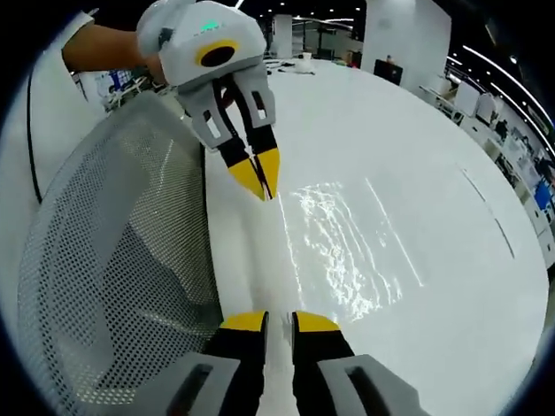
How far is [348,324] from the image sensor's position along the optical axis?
140 mm

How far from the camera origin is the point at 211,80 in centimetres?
12.5

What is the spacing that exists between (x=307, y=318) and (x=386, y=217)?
0.185m

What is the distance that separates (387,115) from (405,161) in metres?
0.249

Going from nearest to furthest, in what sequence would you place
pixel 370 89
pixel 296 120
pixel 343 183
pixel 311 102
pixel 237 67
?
1. pixel 237 67
2. pixel 343 183
3. pixel 296 120
4. pixel 311 102
5. pixel 370 89

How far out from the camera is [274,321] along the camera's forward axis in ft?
0.480

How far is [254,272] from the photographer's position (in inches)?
6.96

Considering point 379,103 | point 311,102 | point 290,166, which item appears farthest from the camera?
point 379,103

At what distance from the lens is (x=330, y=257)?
184mm

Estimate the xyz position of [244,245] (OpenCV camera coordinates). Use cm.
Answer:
(-3.5, 4.0, 19.5)

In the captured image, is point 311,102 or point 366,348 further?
point 311,102

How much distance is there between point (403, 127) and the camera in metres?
0.395

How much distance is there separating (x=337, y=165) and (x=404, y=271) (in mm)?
180

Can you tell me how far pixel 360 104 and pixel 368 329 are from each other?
0.584 m

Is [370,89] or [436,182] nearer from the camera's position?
[436,182]

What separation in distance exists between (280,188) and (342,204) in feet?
0.273

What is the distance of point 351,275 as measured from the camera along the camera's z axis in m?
0.171

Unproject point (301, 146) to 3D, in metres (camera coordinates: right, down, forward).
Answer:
(0.041, -0.106, 0.307)

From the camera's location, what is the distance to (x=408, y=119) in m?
0.446

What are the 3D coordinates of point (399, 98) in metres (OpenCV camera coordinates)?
(0.560, -0.520, 0.619)

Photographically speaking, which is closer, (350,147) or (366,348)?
(366,348)

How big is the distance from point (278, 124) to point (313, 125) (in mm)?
73

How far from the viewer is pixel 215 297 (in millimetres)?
181
